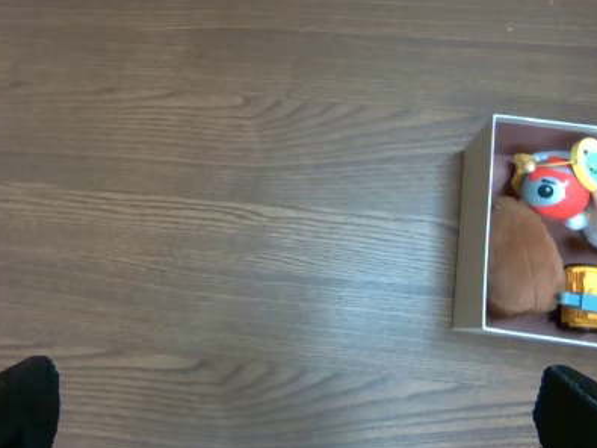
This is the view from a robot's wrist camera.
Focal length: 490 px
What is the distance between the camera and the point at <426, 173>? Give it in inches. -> 20.6 in
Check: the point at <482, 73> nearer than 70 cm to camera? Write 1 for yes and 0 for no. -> 1
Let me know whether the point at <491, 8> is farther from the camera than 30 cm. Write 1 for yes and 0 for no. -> 1
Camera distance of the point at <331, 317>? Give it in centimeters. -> 49.4 cm
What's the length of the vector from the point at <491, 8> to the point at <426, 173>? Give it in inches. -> 8.6 in
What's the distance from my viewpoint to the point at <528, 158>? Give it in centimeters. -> 48.1 cm
